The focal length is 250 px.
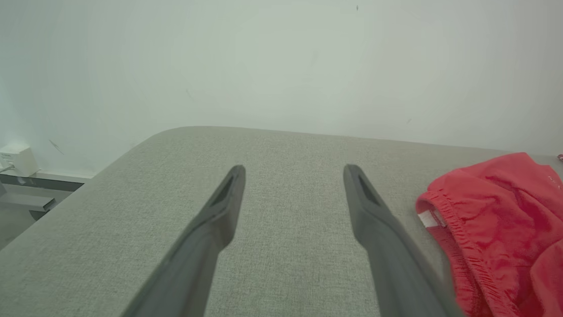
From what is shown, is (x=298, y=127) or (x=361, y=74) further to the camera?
(x=298, y=127)

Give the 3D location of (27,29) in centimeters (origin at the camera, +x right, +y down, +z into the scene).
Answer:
(-66.1, -33.5, 62.5)

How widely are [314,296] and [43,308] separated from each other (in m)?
0.221

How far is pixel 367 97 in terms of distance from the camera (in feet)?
2.046

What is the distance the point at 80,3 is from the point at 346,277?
2.676ft

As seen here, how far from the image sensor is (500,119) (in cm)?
61.2

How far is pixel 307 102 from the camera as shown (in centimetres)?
64.4

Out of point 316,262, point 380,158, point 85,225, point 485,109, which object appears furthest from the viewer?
point 485,109

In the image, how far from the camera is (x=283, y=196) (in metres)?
0.305

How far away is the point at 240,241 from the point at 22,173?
3.081 ft

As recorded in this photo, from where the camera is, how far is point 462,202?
241mm

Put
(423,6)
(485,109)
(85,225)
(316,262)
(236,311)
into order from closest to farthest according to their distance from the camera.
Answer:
(236,311) < (316,262) < (85,225) < (423,6) < (485,109)

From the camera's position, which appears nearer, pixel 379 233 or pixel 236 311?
pixel 379 233

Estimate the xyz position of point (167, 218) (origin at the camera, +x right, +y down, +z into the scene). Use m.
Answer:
(-0.127, 0.067, 0.275)

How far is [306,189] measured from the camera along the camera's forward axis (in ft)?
1.045

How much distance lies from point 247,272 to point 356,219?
0.540 ft

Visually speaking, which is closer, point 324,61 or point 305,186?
point 305,186

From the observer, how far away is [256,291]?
0.207 meters

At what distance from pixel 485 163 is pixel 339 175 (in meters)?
0.184

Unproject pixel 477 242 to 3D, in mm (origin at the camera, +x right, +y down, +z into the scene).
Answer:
(188, 80, 220)

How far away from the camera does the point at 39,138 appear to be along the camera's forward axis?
76.2cm

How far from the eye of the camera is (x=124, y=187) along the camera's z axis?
0.331 metres

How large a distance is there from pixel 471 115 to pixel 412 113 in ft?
0.515
